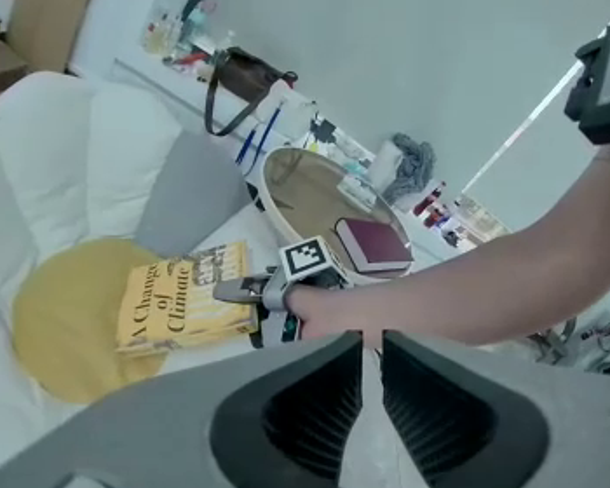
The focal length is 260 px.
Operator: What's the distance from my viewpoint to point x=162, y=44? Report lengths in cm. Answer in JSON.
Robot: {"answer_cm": 91.3}
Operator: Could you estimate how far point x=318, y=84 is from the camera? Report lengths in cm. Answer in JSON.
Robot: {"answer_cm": 107.8}
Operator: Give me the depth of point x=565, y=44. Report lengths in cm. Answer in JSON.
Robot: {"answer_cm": 63.7}
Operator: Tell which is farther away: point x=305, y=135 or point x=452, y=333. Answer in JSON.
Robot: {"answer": "point x=305, y=135"}
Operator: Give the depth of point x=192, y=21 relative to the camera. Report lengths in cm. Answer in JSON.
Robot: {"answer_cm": 91.0}
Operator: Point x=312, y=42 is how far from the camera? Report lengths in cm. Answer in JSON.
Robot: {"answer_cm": 96.8}
